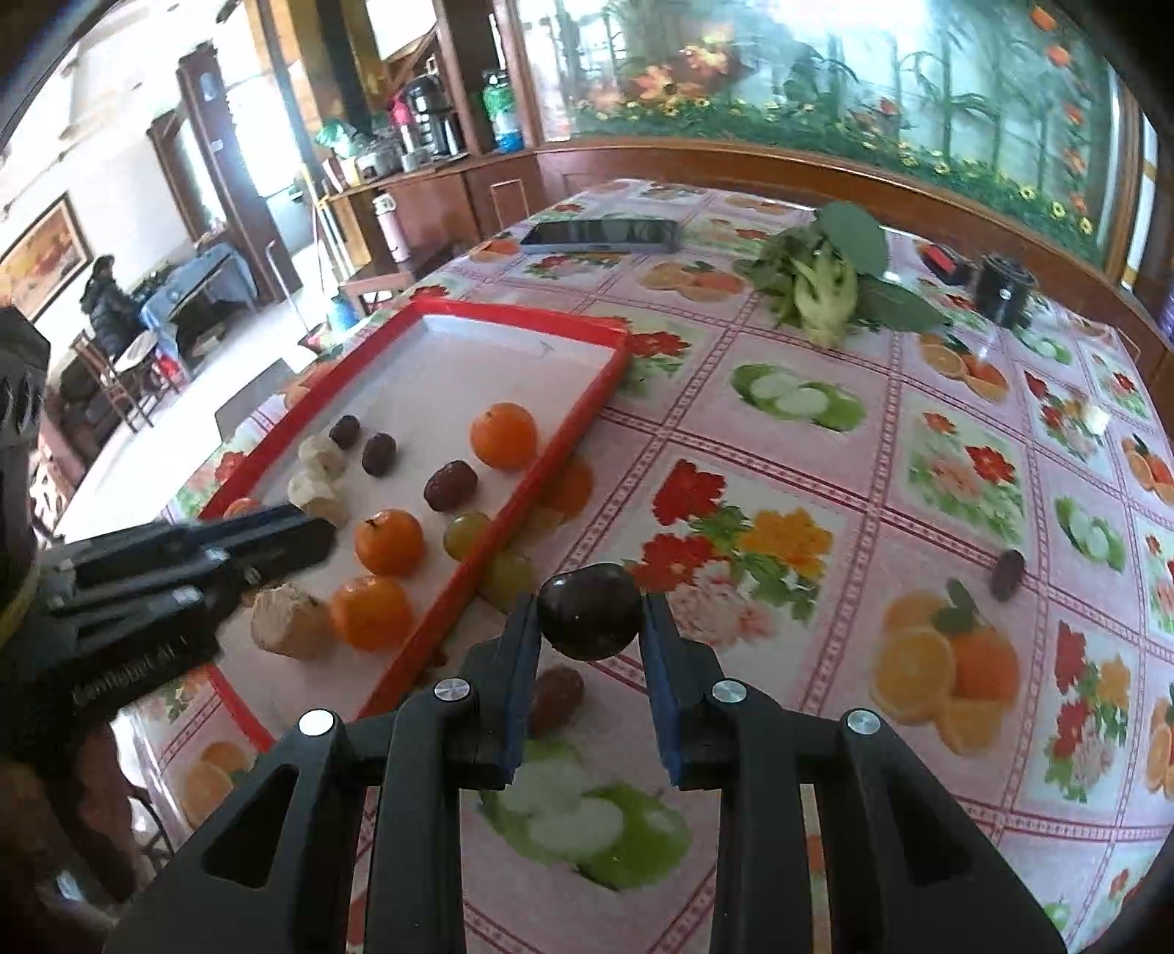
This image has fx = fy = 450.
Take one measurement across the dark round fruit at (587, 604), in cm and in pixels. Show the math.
True span ≈ 2.5 cm
Opposite edges: (578, 569), (603, 658)
Span in the image = √((603 - 578)² + (658 - 569)²) = 92 px
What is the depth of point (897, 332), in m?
0.277
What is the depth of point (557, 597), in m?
0.114
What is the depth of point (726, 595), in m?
0.182
